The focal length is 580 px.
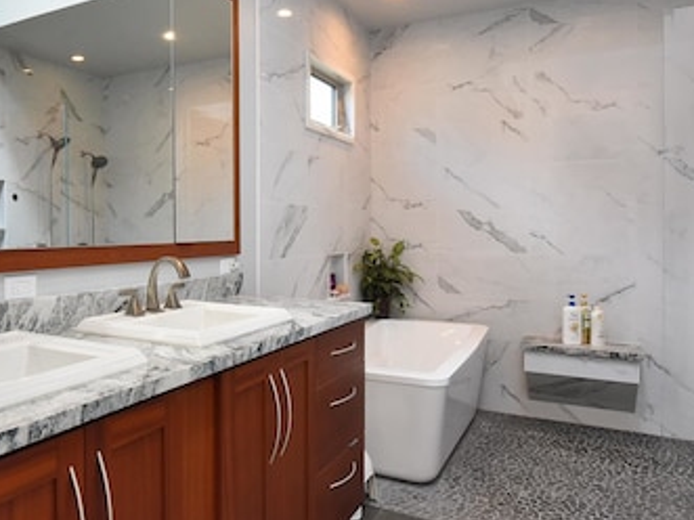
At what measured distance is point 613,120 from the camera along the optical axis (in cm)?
379

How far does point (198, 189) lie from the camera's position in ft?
7.55

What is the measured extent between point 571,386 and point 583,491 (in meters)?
0.84

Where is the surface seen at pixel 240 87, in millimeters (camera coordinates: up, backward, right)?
(770, -2507, -486)

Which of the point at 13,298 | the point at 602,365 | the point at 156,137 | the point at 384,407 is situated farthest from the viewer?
the point at 602,365

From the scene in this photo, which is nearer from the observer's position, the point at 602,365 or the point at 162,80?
the point at 162,80

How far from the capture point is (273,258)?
113 inches

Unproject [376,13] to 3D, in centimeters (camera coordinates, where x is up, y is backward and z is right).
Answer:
(164, -391, 16)

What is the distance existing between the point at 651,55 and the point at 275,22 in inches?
88.2

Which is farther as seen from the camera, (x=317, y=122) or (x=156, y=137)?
(x=317, y=122)

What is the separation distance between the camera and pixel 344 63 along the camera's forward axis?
3748mm

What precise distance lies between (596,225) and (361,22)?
1.98 metres

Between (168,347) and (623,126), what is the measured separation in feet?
10.6

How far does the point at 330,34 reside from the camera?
351 centimetres

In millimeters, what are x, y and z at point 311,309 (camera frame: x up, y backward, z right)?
(-184, -2241, -155)

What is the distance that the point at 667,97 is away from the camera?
366 cm

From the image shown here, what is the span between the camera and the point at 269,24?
2.76m

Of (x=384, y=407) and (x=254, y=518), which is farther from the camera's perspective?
(x=384, y=407)

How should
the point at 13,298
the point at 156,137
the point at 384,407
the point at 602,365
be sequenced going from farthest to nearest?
1. the point at 602,365
2. the point at 384,407
3. the point at 156,137
4. the point at 13,298

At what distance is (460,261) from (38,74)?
3.05 metres

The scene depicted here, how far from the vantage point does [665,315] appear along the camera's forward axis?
12.3 ft

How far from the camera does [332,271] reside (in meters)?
3.66

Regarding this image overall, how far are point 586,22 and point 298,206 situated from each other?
214 cm
